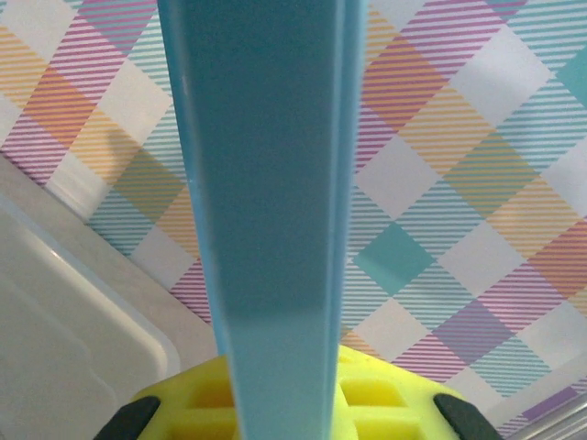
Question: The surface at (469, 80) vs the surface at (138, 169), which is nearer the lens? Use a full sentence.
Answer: Of the two, the surface at (469, 80) and the surface at (138, 169), the one nearest the camera is the surface at (469, 80).

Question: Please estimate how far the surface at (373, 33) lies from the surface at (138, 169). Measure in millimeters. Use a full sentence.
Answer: The 3D distance between the surface at (373, 33) and the surface at (138, 169) comes to 386 mm.

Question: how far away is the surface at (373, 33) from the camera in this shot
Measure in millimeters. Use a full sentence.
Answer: The z-distance from the camera to the surface at (373, 33) is 452 mm.

